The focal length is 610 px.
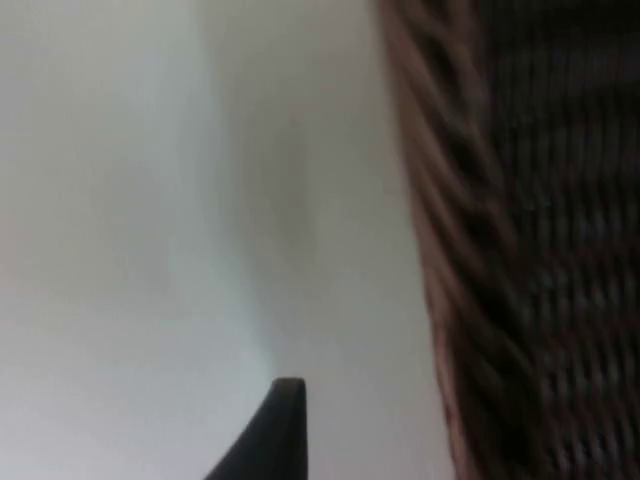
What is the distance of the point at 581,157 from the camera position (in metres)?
0.182

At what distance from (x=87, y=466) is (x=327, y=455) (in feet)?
0.214

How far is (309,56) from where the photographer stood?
0.167 metres

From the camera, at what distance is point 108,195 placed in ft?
0.512

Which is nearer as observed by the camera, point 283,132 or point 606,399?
point 283,132

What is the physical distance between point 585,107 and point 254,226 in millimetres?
103

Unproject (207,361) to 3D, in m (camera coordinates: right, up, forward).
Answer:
(-0.032, -0.030, 0.167)

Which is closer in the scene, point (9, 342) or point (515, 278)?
point (9, 342)

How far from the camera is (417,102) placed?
0.170m

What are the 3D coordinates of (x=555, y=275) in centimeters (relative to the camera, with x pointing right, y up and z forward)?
(6.8, -0.7, 18.2)

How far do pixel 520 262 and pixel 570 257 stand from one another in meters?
0.017

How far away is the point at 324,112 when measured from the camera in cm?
17.0

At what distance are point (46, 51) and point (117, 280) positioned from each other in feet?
0.191

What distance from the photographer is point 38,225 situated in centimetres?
15.2

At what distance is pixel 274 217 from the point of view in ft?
0.553

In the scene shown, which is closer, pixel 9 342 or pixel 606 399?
pixel 9 342

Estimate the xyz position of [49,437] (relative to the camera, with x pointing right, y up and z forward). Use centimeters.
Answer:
(-7.0, -4.7, 15.7)

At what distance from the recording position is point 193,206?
0.532 feet

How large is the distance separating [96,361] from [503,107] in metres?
0.129

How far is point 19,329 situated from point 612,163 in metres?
0.171

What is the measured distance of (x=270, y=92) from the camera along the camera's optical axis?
0.542ft
